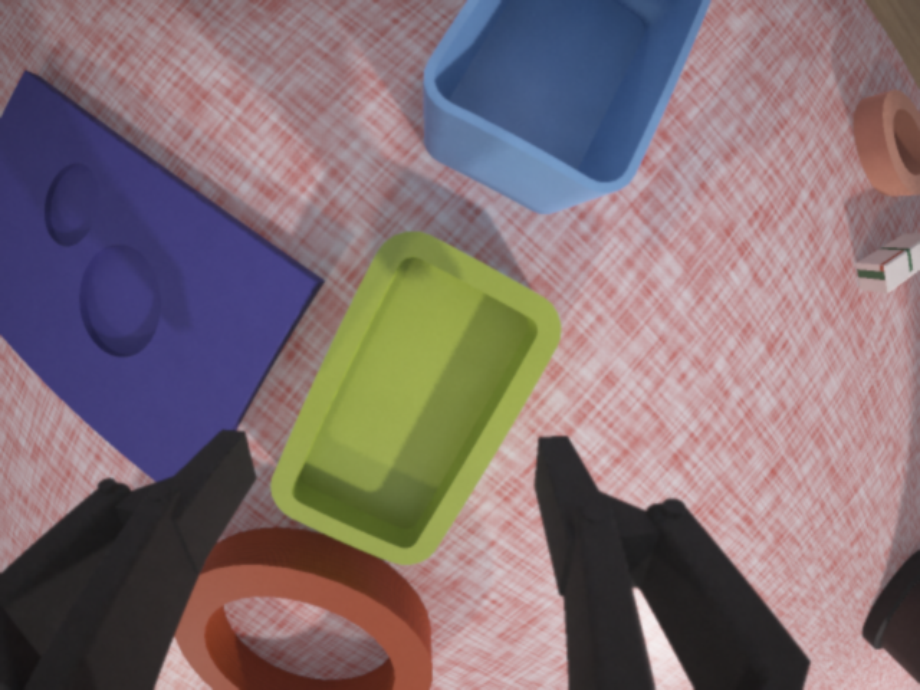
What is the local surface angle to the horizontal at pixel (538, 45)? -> 0 deg
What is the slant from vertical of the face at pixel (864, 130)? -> 0 deg
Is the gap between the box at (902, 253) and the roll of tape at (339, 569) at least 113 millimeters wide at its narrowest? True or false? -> true
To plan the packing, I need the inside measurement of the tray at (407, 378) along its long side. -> 82 millimeters
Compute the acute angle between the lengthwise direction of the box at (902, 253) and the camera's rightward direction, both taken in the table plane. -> 22 deg
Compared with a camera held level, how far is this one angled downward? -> 79 deg
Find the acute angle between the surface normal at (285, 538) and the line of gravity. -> 90 deg
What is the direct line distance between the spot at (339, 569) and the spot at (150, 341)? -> 100 millimeters
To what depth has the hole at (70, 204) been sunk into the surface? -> 4 millimeters
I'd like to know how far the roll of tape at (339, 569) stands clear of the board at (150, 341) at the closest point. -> 19 millimeters
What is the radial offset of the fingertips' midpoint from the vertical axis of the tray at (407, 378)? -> 6 millimeters
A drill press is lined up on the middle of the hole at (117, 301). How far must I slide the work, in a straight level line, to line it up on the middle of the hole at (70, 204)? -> 42 millimeters
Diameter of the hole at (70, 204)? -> 30 millimeters
